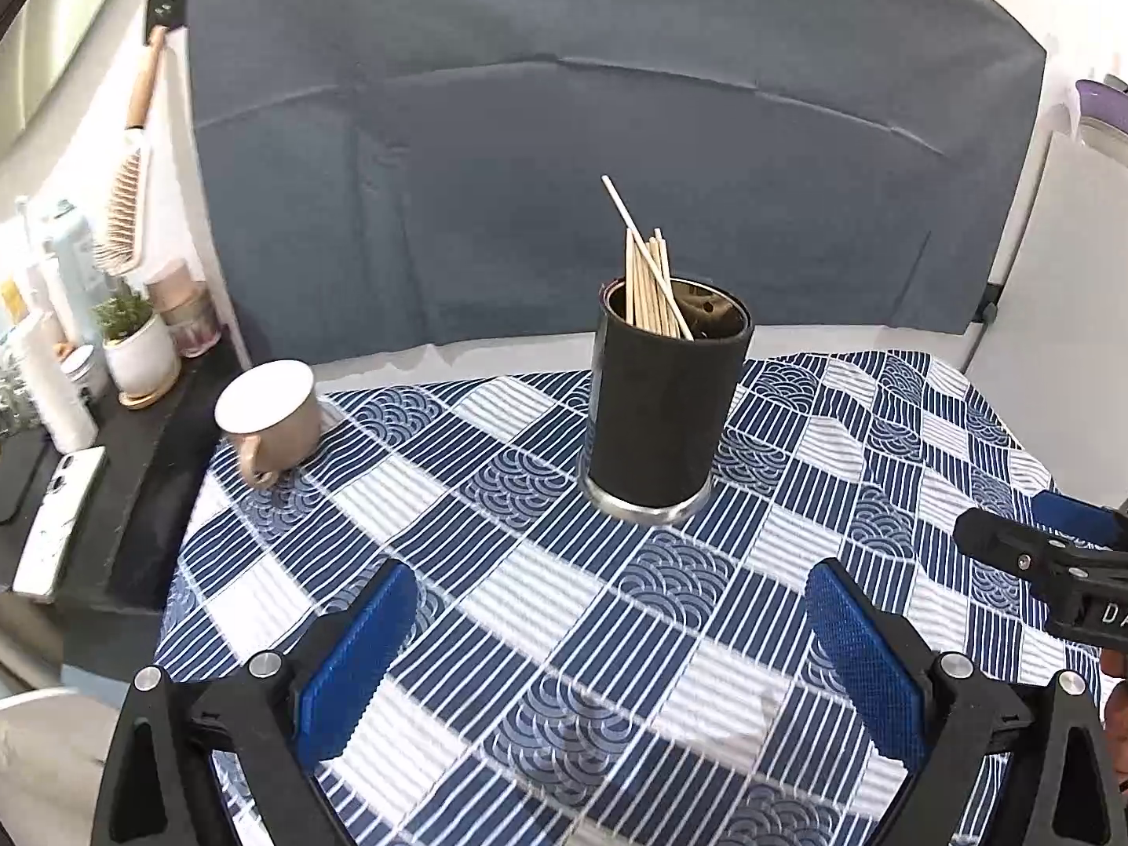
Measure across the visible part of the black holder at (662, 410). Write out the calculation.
True size ≈ 19.2 cm
Opposite edges: (653, 523), (680, 279)
Apparent size = √((680 − 653)² + (523 − 279)²) = 245 px
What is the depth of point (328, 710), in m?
0.063
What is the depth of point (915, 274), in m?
0.627
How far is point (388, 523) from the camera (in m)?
0.351
